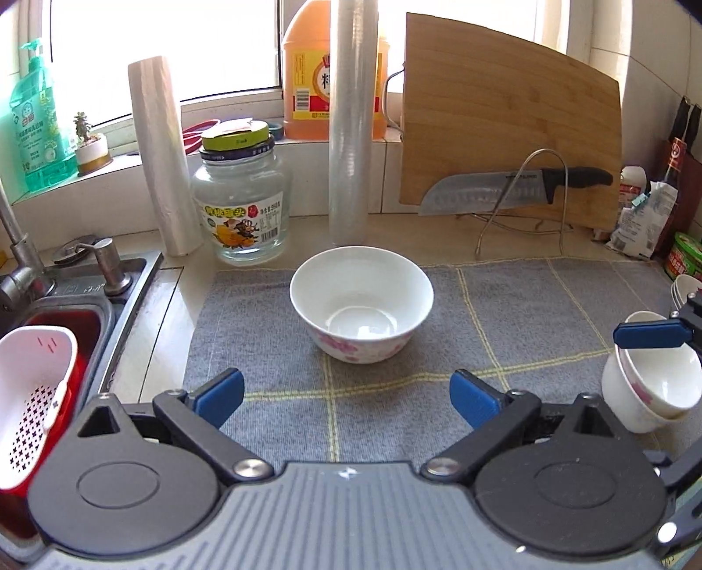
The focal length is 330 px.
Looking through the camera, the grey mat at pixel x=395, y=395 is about 23.8cm away.
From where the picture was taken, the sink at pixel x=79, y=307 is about 30.5cm away.
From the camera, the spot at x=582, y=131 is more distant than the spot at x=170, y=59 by 8.4cm.
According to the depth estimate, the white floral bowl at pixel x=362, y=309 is 30.1cm from the camera.
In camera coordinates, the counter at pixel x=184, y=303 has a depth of 31.1cm.
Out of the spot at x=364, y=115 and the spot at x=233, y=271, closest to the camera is the spot at x=364, y=115.
